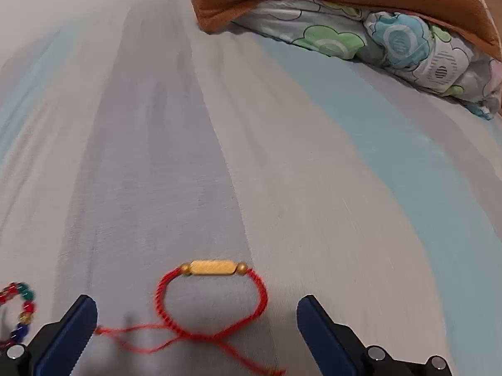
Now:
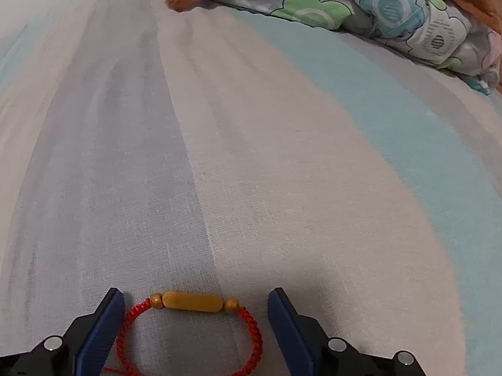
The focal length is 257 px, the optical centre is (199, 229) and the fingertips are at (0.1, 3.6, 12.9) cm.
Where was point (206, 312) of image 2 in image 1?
[224, 275]
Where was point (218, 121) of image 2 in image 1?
[249, 140]
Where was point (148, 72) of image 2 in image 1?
[188, 92]
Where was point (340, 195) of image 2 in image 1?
[343, 204]
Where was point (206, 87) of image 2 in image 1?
[238, 110]
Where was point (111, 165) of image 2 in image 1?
[163, 168]
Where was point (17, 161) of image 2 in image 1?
[68, 157]
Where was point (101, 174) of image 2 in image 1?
[153, 174]
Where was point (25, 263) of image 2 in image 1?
[86, 241]
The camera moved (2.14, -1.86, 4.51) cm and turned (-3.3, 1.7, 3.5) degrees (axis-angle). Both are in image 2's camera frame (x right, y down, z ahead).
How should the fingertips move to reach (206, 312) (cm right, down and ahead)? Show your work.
Match in image 1: (224, 275)
Lens distortion: small
With the camera's turn undone = (224, 275) rotated by (3.3, -1.7, -3.5) degrees = (218, 258)
Disparity in y = 258 - 312 = -54 px
Pixels from centre = 258 - 229 = 29 px
Depth = (focal length * move down - pixels from centre * move ahead) / disparity = (257 * (-1.86) - 29 * 4.51) / (-54) = (-478.02 - 130.79) / (-54) = -608.81 / (-54) = 11.3 cm
Right of the camera: about 0.3 cm
Down from the camera: about 3.8 cm
Offset = (right, down, depth) - fingertips = (0.3, 3.8, 11.3) - (0.1, 3.6, 12.9) = (0.2, 0.2, -1.6) cm
Between the fingers? yes
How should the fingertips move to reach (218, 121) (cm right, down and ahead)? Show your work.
Match in image 1: (249, 140)
Lens distortion: too large to triangulate
Depth by eye: about 18.4 cm
Right of the camera: about 1.5 cm
Down from the camera: about -8.3 cm
Offset = (right, down, depth) - fingertips = (1.5, -8.3, 18.4) - (0.1, 3.6, 12.9) = (1.4, -11.9, 5.5) cm
Between the fingers? no
